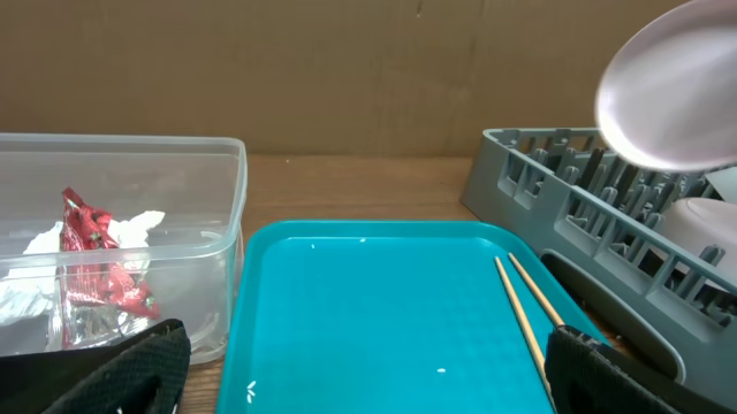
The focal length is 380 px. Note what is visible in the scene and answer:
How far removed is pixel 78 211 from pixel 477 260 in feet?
1.205

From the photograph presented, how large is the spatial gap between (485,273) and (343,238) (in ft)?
0.508

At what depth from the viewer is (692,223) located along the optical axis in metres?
0.351

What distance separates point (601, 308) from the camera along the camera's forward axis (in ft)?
1.161

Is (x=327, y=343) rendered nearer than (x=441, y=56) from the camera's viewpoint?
Yes

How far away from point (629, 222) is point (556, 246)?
79 millimetres

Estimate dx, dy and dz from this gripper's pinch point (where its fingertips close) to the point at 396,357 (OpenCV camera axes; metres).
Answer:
(0.021, 0.081, 0.193)

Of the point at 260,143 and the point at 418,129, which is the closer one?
the point at 260,143

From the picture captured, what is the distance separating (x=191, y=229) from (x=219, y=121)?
229mm

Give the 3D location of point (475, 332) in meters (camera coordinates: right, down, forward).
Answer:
(0.089, 0.106, 0.318)

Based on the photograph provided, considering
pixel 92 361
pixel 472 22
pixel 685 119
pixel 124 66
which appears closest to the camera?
pixel 92 361

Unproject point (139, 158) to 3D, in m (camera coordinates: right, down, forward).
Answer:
(-0.215, -0.047, 0.347)

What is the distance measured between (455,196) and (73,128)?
21.75 inches

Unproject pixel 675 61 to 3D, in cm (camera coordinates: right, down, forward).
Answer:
(33.6, -16.2, 40.8)

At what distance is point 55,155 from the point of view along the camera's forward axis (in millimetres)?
328

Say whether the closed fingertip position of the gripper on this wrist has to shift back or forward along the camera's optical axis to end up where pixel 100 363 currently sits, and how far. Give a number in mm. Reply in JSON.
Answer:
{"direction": "back", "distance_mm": 28}

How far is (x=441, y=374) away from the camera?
0.279 m

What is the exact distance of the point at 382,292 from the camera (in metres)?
0.348

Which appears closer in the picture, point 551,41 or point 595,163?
point 595,163

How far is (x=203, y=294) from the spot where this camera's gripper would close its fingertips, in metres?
0.180

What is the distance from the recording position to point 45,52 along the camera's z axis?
0.470 metres

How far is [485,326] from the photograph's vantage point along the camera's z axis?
32.6cm

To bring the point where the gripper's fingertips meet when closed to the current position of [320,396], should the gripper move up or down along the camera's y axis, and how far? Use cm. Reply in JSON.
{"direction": "down", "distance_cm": 9.5}

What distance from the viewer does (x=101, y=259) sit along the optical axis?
202 mm

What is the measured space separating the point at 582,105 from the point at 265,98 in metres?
0.550

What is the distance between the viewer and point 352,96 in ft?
1.891

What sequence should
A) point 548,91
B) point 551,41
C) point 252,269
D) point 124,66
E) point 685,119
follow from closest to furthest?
1. point 252,269
2. point 685,119
3. point 124,66
4. point 551,41
5. point 548,91
